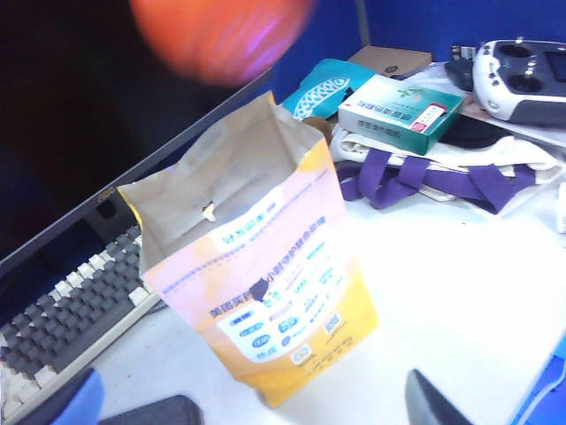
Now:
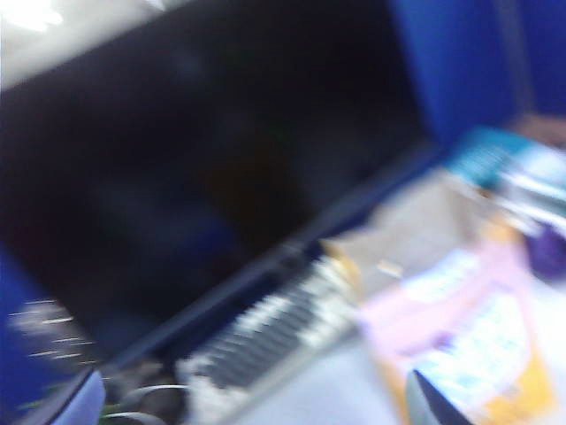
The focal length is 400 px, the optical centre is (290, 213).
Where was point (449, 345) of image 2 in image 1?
[265, 293]
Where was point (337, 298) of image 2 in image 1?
hidden
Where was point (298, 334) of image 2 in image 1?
[118, 293]
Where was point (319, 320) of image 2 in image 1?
hidden
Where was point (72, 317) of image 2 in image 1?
out of view
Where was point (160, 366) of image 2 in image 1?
out of view
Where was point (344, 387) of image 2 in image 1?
[175, 343]
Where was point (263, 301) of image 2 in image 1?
[75, 260]
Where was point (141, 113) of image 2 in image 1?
out of view
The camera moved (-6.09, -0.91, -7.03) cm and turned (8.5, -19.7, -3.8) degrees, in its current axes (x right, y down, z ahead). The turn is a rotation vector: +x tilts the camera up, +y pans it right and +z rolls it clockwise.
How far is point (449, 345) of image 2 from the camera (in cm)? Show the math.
Match in image 1: (265, 293)
Lens distortion: small
With the camera's turn undone = (265, 293) rotated by (-8.5, 19.7, 3.8) degrees = (400, 365)
Disparity in x = 400 - 449 = -49 px
Pixels from centre = 400 - 290 = 110 px
Depth = (focal length × move right - pixels from centre × move ahead) / disparity = (400 × (-6.09) - 110 × (-7.03)) / (-49) = (-2436 - (-773.3)) / (-49) = -1662.7 / (-49) = 33.9 cm
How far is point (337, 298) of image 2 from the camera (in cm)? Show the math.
Match in image 1: hidden, so can't triangulate
Depth ≈ 68.4 cm
